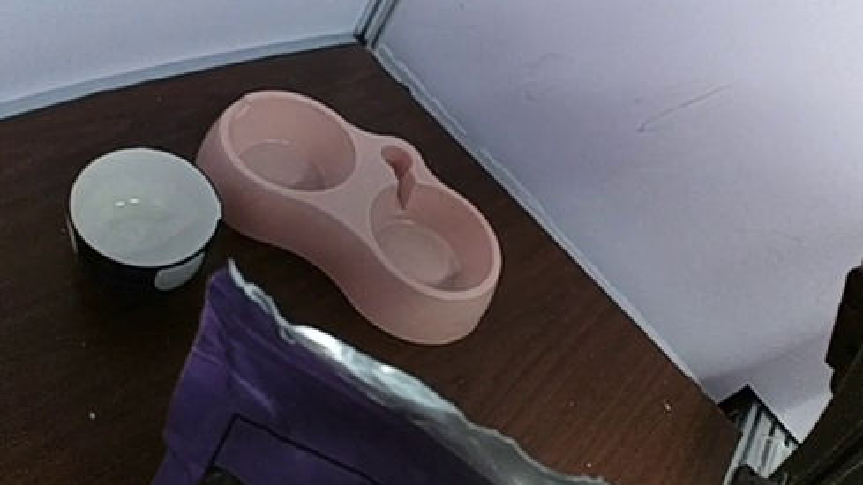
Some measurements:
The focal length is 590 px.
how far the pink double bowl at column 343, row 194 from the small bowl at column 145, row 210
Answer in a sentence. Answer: Going straight from the pink double bowl at column 343, row 194 to the small bowl at column 145, row 210 covers 16.8 cm.
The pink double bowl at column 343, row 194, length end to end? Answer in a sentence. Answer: Based on the photo, the length of the pink double bowl at column 343, row 194 is estimated at 28.5 cm.
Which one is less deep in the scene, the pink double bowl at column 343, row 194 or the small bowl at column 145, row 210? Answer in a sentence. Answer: Of the pink double bowl at column 343, row 194 and the small bowl at column 145, row 210, the shallower in depth is the small bowl.
